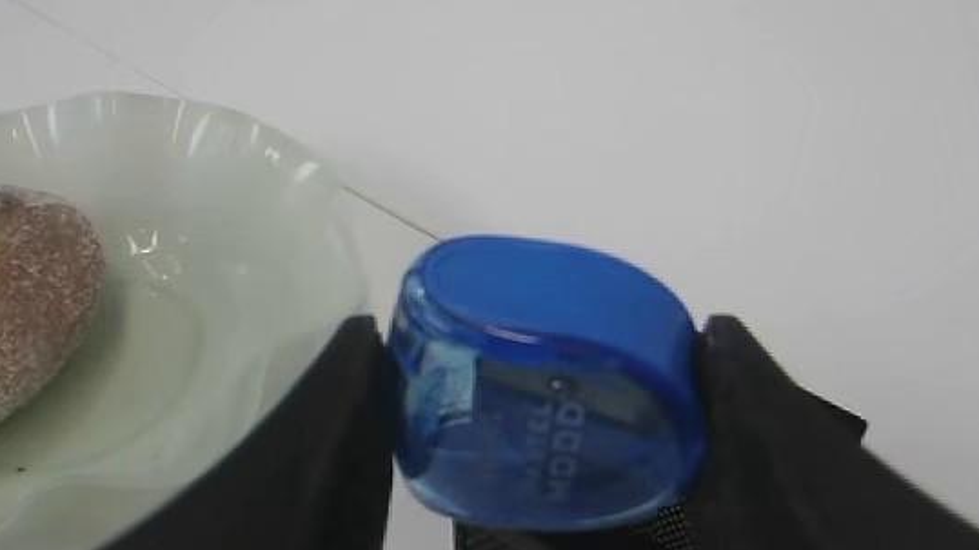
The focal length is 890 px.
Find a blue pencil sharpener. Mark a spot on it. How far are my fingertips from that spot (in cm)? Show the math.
Where the fingertips would meet: at (536, 338), depth ~ 12.1 cm
Blue pencil sharpener: at (551, 412), depth ~ 10.6 cm
Forward = object depth - fingertip depth = 10.6 - 12.1 = -1.5 cm
Right of the fingertips ~ 0.2 cm
Down from the fingertips ~ 0.6 cm
Total distance = sqrt(forward**2 + right**2 + down**2) = sqrt((-1.5)**2 + 0.2**2 + 0.6**2) = 1.6 cm
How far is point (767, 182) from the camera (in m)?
0.461
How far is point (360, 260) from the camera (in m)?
0.406
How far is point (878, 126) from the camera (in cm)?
50.4
